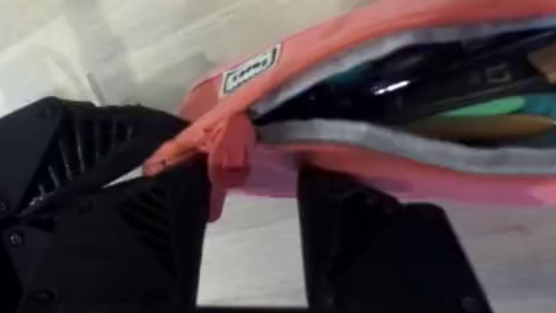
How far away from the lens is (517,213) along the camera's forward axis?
0.834ft

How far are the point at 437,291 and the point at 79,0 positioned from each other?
0.999 ft

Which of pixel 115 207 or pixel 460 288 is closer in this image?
pixel 460 288

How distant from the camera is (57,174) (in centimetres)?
20.1

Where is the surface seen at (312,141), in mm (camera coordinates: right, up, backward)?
(14, 6, -203)

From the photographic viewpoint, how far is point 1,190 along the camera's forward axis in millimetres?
197

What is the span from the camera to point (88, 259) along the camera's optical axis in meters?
0.124

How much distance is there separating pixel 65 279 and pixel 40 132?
0.331 ft

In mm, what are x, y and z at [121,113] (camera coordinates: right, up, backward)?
(-69, 19, -207)

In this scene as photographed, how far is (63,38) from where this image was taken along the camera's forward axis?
0.338m

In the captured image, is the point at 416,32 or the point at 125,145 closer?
the point at 416,32

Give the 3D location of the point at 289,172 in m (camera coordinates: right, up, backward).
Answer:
(0.005, -0.007, -0.207)

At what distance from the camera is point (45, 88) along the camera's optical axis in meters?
0.358

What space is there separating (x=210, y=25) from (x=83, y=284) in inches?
8.16

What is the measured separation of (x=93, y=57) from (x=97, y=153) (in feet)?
0.504

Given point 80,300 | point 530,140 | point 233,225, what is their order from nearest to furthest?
point 80,300 → point 530,140 → point 233,225

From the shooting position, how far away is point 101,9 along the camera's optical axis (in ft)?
1.042

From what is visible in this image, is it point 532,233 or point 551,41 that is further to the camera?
point 532,233

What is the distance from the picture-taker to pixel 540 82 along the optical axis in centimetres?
19.8

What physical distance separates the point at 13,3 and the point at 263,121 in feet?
0.843

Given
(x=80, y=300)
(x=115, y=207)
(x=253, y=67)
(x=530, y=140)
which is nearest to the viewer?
(x=80, y=300)

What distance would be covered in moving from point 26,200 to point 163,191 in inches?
3.07

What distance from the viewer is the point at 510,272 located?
26.4 centimetres
